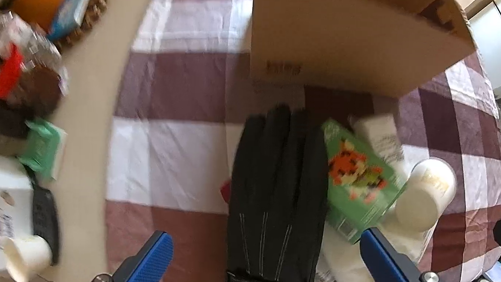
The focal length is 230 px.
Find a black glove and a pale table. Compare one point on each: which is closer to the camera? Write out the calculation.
Black glove: at (276, 213), depth ≈ 18.3 cm
Pale table: at (86, 124), depth ≈ 26.2 cm
Comparison: 18.3 < 26.2
Closer to the camera: black glove
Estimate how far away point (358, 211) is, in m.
0.19
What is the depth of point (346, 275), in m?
0.20
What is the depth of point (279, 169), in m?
0.20
